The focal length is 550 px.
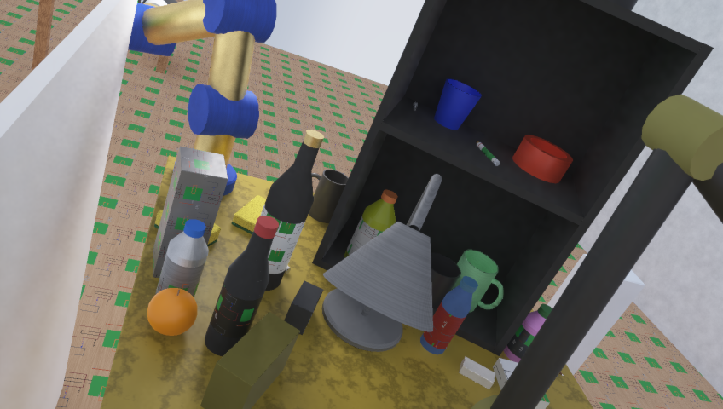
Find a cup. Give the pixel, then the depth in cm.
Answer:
(455, 103), 105.6 cm

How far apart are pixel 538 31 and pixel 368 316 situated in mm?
626

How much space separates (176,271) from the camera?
32.91 inches

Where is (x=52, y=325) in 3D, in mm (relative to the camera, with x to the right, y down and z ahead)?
(-590, 232, 1057)

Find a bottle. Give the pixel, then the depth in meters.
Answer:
(185, 259), 0.825 meters

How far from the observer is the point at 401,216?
1.272 m

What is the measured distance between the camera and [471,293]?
0.972 m

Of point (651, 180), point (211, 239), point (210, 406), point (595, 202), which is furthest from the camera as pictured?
point (211, 239)

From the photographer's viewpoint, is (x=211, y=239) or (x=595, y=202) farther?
(x=211, y=239)

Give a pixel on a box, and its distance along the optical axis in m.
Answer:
(303, 306), 0.911 m

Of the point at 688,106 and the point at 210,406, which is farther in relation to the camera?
the point at 210,406

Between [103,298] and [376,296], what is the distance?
1659 millimetres

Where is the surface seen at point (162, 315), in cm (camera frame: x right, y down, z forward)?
(-28.3, 15.8, 78.6)

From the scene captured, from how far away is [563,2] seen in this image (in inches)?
40.34

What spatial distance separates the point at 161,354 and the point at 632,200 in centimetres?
64.3

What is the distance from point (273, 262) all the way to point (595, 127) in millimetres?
680

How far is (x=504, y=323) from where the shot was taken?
3.633 ft

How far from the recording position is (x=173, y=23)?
3.699ft

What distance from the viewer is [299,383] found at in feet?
2.761

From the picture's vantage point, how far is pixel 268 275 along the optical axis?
0.787 metres
